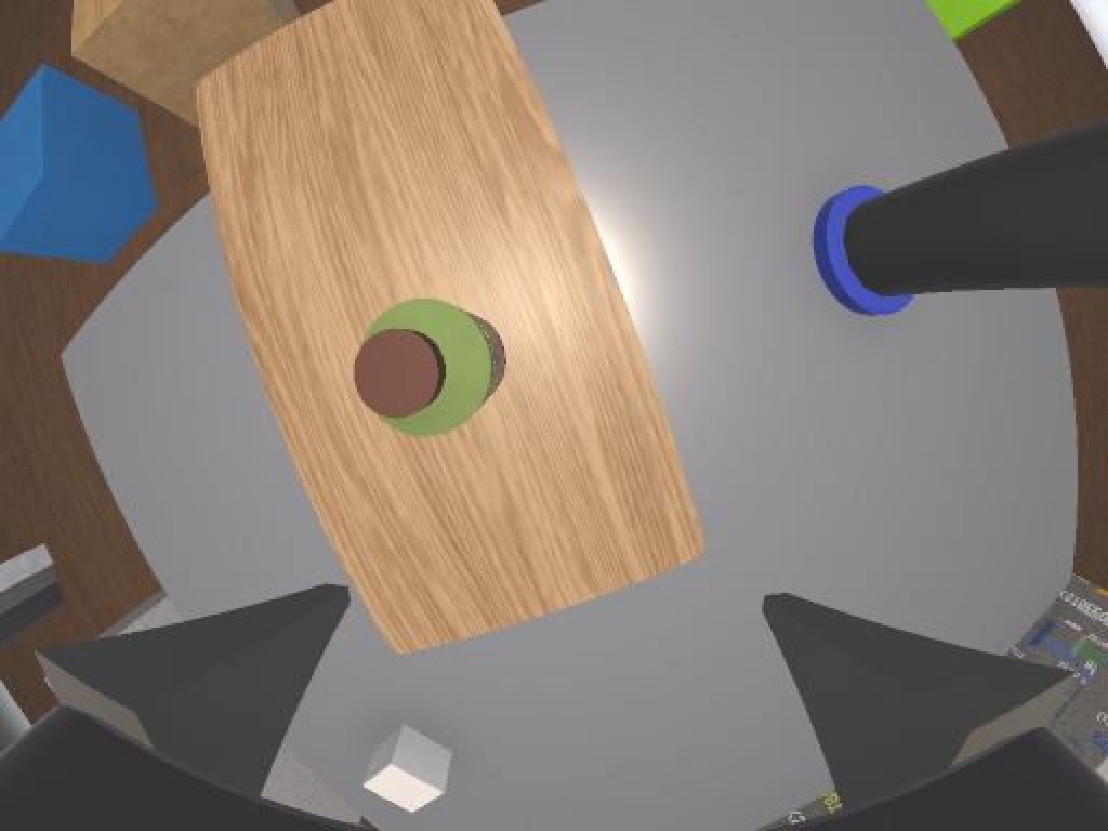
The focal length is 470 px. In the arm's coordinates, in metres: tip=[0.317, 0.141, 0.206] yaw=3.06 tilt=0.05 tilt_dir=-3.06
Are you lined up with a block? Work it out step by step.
Block: pixel (407, 769)
Where the gripper would land: (545, 446)
Offset right in the picture ≈ -0.101 m
Offset up in the picture ≈ -0.242 m
Picture right, in the arm's axes = (cos(yaw), sin(yaw)) = (cos(3.06), sin(3.06)) = (-0.997, 0.082)
Picture up, in the arm's axes = (-sin(yaw), cos(yaw)) = (-0.082, -0.997)
Move = offset right · picture right + offset up · picture up = -0.101 · (-0.997, 0.082) + (-0.242) · (-0.082, -0.997) = (0.121, 0.233) m
Target = tip + move = (0.317, 0.141) + (0.121, 0.233) = (0.438, 0.374) m
Length of the move = √(0.121² + 0.233²) = 0.263 m
Lined up (within 0.02 m)? 0.263 ≥ 0.02, so no
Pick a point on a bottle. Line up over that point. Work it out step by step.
Bottle: pixel (416, 368)
Where the gripper would land: (545, 446)
Offset right in the picture ≈ -0.045 m
Offset up in the picture ≈ 0.051 m
Picture right, in the arm's axes = (cos(yaw), sin(yaw)) = (cos(3.06), sin(3.06)) = (-0.997, 0.082)
Picture up, in the arm's axes = (-sin(yaw), cos(yaw)) = (-0.082, -0.997)
Move = offset right · picture right + offset up · picture up = -0.045 · (-0.997, 0.082) + 0.051 · (-0.082, -0.997) = (0.041, -0.055) m
Target = tip + move = (0.317, 0.141) + (0.041, -0.055) = (0.358, 0.086) m
Length of the move = √(0.041² + (-0.055)²) = 0.069 m
Lined up to begin with (within 0.02 m)? 0.069 ≥ 0.02, so no
